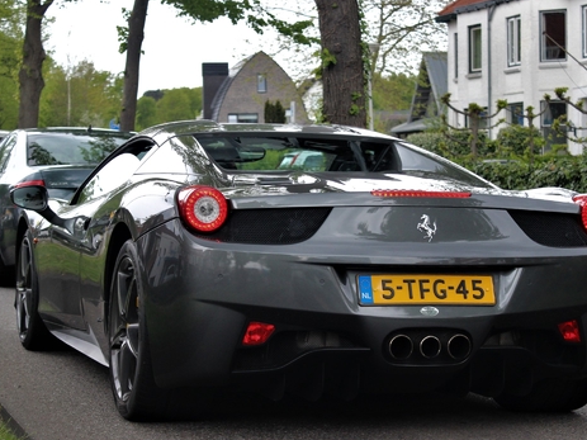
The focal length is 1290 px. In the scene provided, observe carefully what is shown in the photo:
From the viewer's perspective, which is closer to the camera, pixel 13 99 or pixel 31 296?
pixel 31 296

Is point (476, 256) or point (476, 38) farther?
point (476, 38)

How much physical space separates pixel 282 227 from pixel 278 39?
43335 millimetres

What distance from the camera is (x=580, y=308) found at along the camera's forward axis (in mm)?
5217

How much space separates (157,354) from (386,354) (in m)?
0.93

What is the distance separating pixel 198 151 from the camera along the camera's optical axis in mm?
5915

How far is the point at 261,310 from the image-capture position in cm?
494

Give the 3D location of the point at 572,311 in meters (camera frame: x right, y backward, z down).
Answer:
(1.13, -5.19, 0.37)

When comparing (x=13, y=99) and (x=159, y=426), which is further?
(x=13, y=99)

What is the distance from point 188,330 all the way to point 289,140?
4.67 feet

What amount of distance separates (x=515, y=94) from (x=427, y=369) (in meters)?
42.1

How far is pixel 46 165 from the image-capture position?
12.4m

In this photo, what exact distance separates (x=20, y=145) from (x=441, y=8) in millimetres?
41608

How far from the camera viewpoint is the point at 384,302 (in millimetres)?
4934

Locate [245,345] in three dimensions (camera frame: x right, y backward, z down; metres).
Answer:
(-0.19, -5.00, 0.49)

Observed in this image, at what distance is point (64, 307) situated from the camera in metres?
6.96

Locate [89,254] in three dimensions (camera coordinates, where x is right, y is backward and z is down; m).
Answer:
(-1.01, -6.38, 0.17)

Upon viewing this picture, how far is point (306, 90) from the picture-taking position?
54522mm

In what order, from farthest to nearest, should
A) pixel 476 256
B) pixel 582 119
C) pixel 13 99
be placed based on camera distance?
pixel 13 99, pixel 582 119, pixel 476 256

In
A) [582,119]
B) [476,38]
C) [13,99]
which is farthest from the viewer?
[13,99]

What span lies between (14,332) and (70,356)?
4.25 feet

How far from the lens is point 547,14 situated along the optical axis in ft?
147

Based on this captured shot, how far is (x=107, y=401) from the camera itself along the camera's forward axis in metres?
6.26
